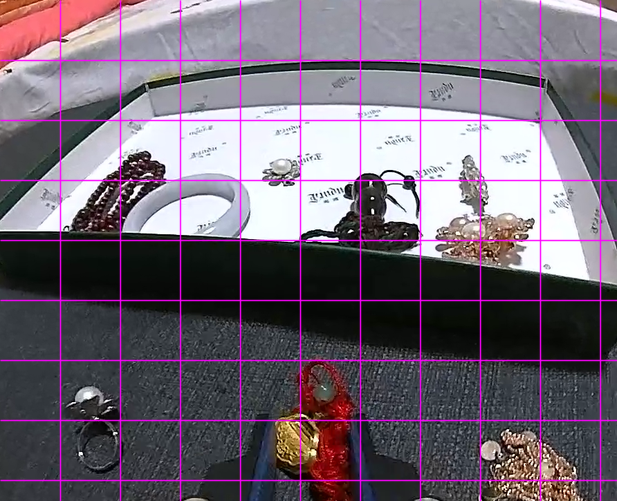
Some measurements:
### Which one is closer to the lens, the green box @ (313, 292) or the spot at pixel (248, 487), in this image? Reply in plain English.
Looking at the green box @ (313, 292) and the spot at pixel (248, 487), what sits nearer the lens is the spot at pixel (248, 487).

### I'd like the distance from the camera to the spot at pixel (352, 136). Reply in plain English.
Measured from the camera, the spot at pixel (352, 136) is 0.270 metres away.

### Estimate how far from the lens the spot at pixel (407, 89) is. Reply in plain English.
The spot at pixel (407, 89) has a depth from the camera of 0.292 metres.

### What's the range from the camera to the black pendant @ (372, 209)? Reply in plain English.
The distance between the lens and the black pendant @ (372, 209) is 0.191 metres.

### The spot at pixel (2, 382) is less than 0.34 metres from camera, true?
yes

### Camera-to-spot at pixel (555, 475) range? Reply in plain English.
The camera is separated from the spot at pixel (555, 475) by 0.095 metres.

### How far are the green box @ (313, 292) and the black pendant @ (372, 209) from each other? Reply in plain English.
The black pendant @ (372, 209) lies at a distance from the green box @ (313, 292) of about 0.059 metres.

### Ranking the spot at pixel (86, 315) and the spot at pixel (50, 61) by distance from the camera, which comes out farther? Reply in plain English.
In this photo, of the spot at pixel (86, 315) and the spot at pixel (50, 61), the more distant one is the spot at pixel (50, 61).

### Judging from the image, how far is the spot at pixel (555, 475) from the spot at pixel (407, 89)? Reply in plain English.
The 3D distance between the spot at pixel (555, 475) and the spot at pixel (407, 89) comes to 0.267 metres.

